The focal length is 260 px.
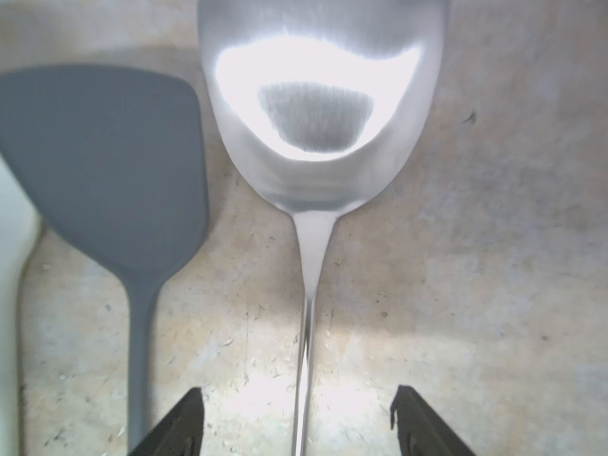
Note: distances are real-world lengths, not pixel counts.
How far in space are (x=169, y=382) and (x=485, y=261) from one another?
184mm

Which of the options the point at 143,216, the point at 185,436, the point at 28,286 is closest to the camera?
the point at 185,436

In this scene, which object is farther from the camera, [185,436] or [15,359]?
[15,359]

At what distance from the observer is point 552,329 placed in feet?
0.425

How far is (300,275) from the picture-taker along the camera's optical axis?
14.0cm

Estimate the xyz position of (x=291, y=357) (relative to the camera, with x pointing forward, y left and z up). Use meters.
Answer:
(0.140, 0.007, -0.067)

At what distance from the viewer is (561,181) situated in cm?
13.0

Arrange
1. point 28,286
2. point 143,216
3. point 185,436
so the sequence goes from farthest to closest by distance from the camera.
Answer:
point 28,286, point 143,216, point 185,436

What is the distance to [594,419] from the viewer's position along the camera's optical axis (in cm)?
12.7

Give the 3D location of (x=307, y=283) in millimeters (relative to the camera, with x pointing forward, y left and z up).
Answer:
(139, -2, -28)

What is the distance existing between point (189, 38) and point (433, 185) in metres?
0.148

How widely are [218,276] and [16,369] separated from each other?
0.427 ft

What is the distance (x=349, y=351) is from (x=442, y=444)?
0.248ft

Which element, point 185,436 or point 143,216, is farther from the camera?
point 143,216

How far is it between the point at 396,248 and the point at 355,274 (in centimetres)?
2.5

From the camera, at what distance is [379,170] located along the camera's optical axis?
13.1 centimetres

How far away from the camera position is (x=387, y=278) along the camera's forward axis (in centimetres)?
13.6

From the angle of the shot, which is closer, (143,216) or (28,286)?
(143,216)

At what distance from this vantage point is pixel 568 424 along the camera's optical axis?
0.128 metres

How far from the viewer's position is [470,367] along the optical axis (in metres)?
0.132

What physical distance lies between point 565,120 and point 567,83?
0.65 inches

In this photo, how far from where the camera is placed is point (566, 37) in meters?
0.131

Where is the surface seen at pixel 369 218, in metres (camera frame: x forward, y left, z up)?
(0.137, -0.034, 0.004)
